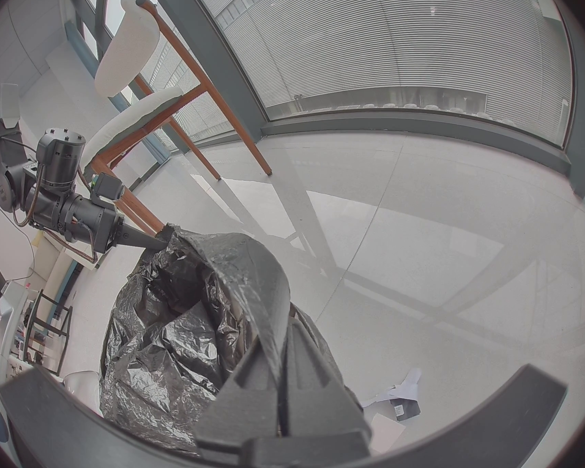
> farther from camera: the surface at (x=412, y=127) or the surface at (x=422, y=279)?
The surface at (x=412, y=127).
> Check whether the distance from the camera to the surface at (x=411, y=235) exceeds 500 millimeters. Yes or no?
No.
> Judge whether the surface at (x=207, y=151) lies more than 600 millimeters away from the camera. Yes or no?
Yes.
